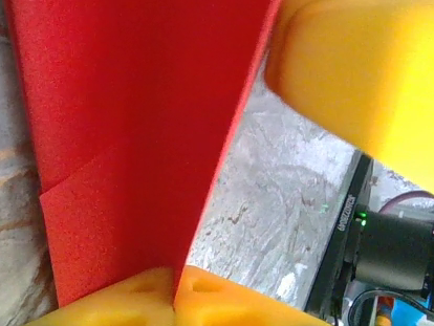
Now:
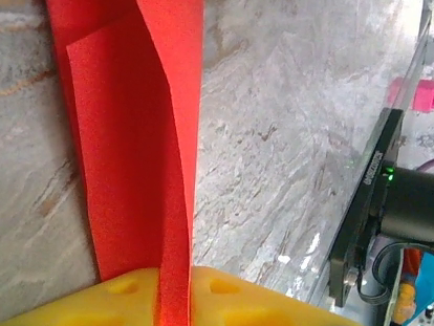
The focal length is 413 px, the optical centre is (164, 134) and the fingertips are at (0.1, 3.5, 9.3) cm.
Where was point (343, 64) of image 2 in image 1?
[314, 125]
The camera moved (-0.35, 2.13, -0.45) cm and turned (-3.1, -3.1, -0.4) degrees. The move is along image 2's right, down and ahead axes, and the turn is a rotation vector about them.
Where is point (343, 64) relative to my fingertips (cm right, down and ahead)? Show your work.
Same point in image 1: (314, 125)
Lens distortion: small
With the camera's turn undone = (314, 125) rotated by (3.1, 3.1, 0.4) degrees = (340, 103)
Parallax in y = 103 - 64 = 39 px
Pixels from centre = 103 - 134 = -31 px
Depth = (focal length * move down - pixels from centre * move ahead) / parallax = (413 * 2.13 - (-31) * (-0.45)) / 39 = (879.69 - 13.95) / 39 = 865.74 / 39 = 22.2 cm
Right of the camera = (x - centre x) * depth / focal length = (343 - 164) * 22.2 / 413 = 9.6 cm
Down from the camera = (y - centre y) * depth / focal length = (64 - 134) * 22.2 / 413 = -3.8 cm
Offset = (right, down, depth) - fingertips = (9.6, -3.8, 22.2) - (0.1, 3.5, 9.3) = (9.5, -7.3, 12.9) cm
Between the fingers? no
